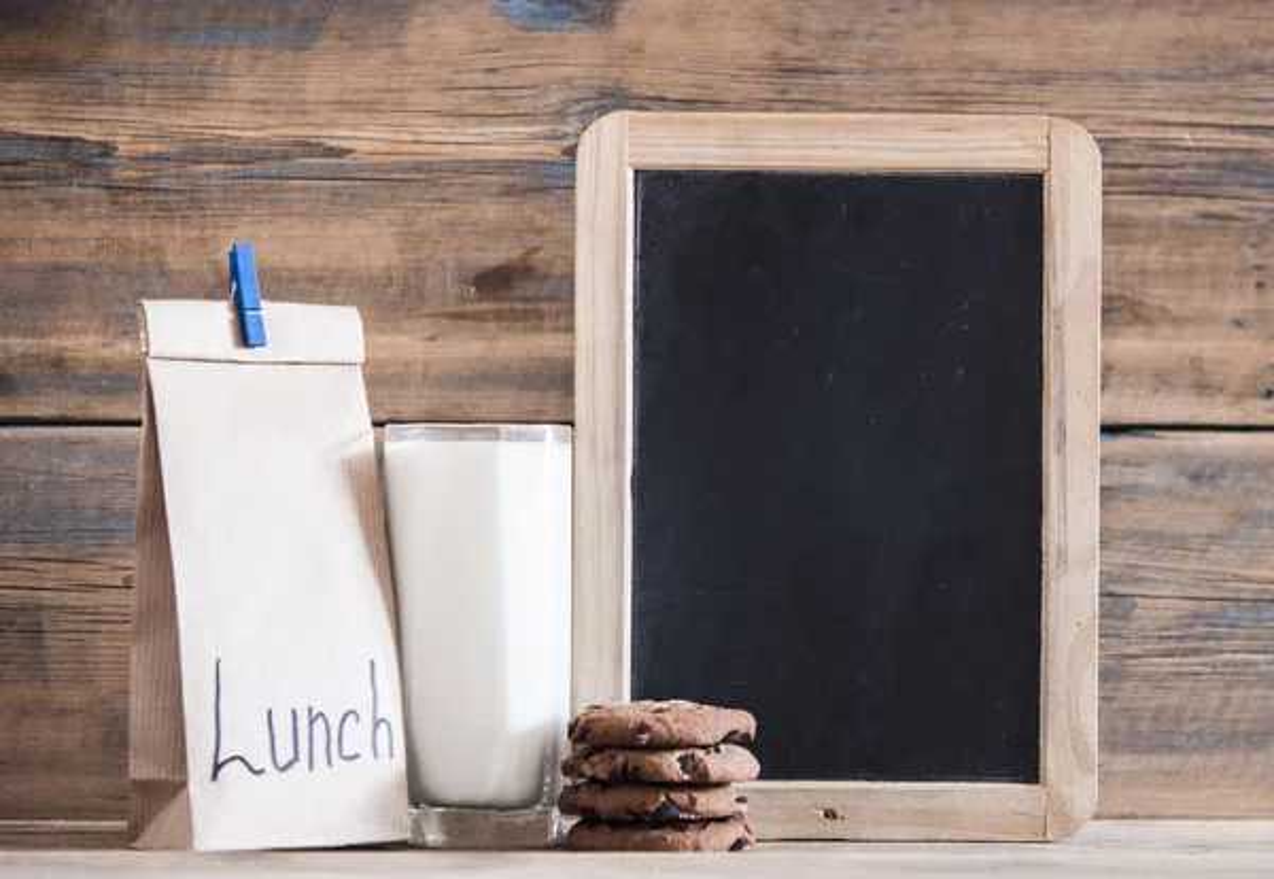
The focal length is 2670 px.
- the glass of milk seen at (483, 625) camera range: 849 mm.
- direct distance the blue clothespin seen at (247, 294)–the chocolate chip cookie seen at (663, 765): 202 mm.
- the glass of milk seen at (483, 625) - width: 54 mm.
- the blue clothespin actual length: 34 mm.
